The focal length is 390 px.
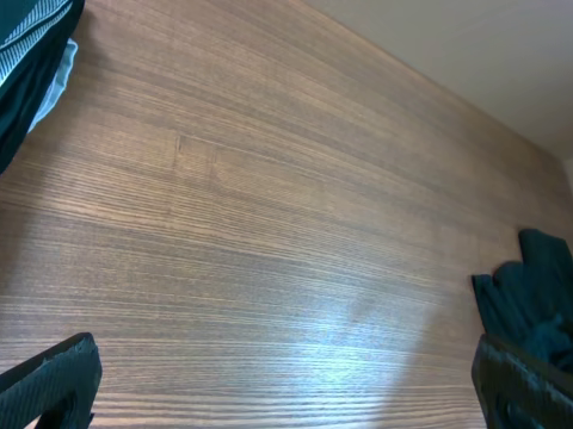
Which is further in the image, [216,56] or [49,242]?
[216,56]

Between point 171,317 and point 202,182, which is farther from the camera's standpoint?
point 202,182

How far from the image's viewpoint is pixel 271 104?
440mm

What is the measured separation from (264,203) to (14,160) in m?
0.208

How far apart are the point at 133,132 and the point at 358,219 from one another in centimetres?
26.2

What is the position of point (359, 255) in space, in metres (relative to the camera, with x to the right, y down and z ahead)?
(0.084, 0.047, 0.441)

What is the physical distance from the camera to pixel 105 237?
294 mm

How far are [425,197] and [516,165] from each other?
1.167ft

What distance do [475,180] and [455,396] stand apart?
1.186ft

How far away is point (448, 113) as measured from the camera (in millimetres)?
678

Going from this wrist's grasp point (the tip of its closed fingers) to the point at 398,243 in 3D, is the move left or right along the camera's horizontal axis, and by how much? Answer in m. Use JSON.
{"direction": "right", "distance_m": 0.140}

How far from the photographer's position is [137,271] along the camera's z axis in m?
0.300

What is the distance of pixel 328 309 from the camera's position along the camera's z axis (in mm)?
392

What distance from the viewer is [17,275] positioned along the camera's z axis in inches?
10.06

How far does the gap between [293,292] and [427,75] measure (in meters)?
0.497

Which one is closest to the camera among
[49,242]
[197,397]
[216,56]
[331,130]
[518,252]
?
[49,242]

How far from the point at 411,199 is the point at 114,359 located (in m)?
0.412

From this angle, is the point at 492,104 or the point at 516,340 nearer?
the point at 516,340

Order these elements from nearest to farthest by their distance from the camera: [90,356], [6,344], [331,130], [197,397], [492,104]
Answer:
[90,356]
[6,344]
[197,397]
[331,130]
[492,104]

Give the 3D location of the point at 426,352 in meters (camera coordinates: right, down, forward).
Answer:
(0.165, 0.162, 0.452)

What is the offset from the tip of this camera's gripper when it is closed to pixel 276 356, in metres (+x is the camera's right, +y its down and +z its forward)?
(-0.009, 0.092, 0.247)

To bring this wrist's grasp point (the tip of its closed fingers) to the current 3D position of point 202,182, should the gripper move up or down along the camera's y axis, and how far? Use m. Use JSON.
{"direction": "up", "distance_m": 0.063}

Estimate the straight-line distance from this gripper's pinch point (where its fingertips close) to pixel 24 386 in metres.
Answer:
0.054

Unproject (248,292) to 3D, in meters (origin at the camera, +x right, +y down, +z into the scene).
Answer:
(-0.034, 0.070, 0.347)

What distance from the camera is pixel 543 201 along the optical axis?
797 millimetres

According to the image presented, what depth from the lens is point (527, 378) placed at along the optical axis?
0.245ft

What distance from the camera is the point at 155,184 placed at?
33.1cm
